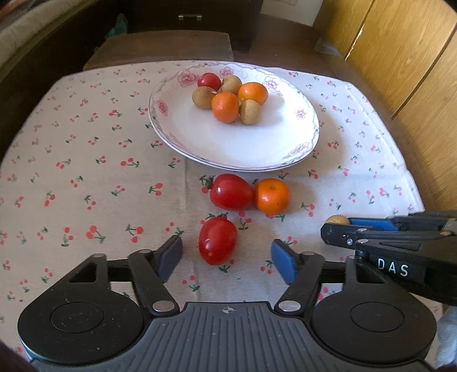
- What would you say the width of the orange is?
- about 0.031 metres
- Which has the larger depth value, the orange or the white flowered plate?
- the white flowered plate
